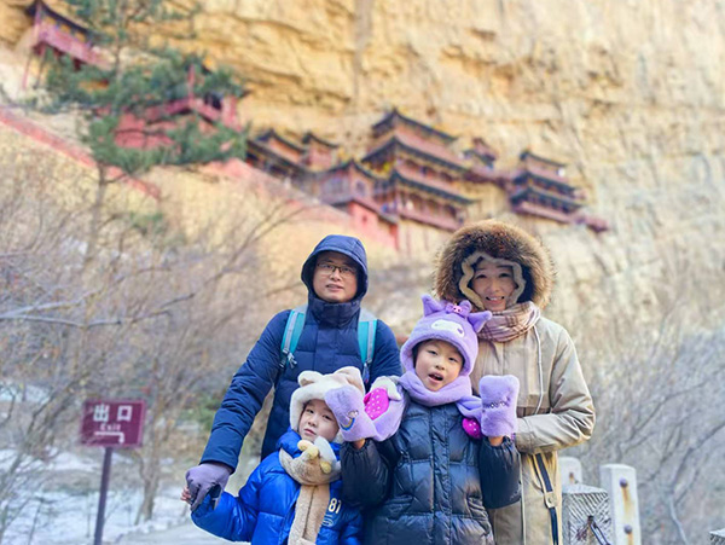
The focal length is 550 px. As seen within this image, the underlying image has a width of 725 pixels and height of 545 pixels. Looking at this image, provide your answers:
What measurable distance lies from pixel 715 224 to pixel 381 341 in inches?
1264

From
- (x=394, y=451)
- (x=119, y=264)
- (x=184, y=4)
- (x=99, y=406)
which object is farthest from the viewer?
(x=184, y=4)

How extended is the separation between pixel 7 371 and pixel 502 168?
26957 millimetres

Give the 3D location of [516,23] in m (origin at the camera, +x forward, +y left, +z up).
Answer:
(28.86, -8.11, 13.11)

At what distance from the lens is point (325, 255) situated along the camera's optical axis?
85.9 inches

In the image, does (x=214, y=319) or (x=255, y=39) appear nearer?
(x=214, y=319)

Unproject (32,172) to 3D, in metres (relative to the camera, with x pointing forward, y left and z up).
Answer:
(6.89, 4.15, 1.26)

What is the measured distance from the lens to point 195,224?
1125 centimetres

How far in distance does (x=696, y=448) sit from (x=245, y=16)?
75.4 feet

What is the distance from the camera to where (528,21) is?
29047 mm

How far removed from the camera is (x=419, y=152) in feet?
82.6

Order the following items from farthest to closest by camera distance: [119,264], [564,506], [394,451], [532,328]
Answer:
[119,264] → [564,506] → [532,328] → [394,451]

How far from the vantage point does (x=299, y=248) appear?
1420 centimetres

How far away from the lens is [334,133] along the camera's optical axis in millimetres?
26297

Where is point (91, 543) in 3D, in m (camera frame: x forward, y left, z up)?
(5.15, 2.55, -2.54)

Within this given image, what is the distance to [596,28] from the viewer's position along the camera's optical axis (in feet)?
99.6

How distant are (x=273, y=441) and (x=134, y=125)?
1365 cm

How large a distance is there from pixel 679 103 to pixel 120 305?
1336 inches

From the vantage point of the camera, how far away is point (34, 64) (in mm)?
17719

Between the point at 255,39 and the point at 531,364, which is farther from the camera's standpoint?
the point at 255,39

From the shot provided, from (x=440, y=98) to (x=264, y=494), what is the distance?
1094 inches

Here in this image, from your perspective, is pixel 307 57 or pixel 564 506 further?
pixel 307 57

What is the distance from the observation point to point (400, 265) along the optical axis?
48.0ft
